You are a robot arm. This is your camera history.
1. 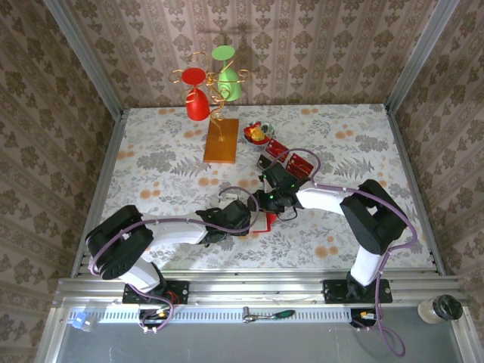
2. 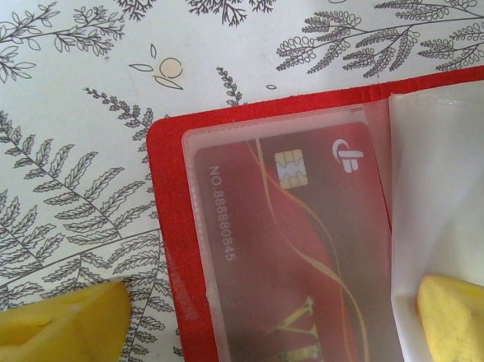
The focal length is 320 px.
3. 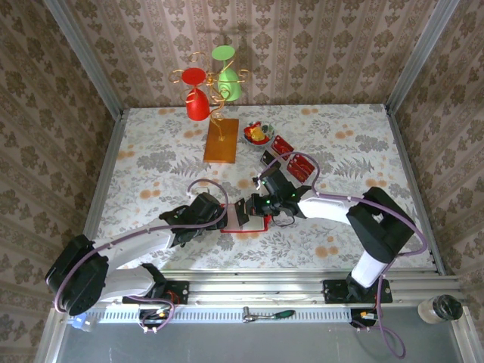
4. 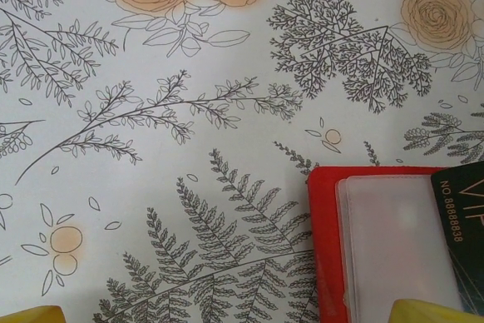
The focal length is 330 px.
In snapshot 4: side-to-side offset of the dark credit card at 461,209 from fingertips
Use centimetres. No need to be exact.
right by 9
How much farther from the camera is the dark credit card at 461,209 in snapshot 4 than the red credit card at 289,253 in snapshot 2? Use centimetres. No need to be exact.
3
